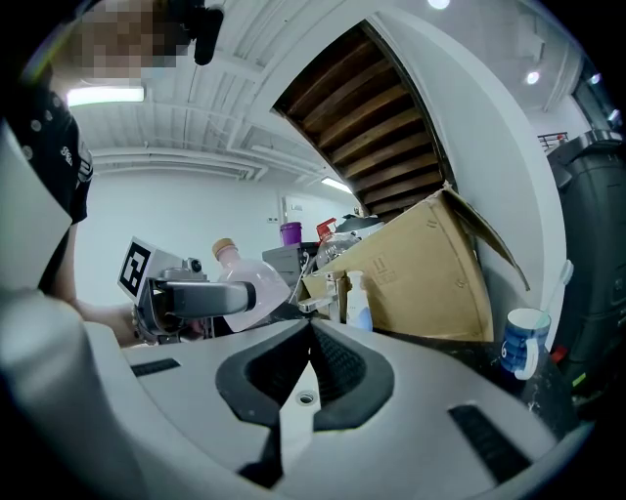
The point at (x=420, y=317) is at a depth of 0.27 metres.
Of the point at (x=397, y=335) and the point at (x=227, y=134), the camera is farther from the point at (x=227, y=134).
From the lens, the point at (x=183, y=186) is about 1.78 metres away.
As the crow flies, the point at (x=293, y=179) to the point at (x=227, y=134) is 1.68 metres.
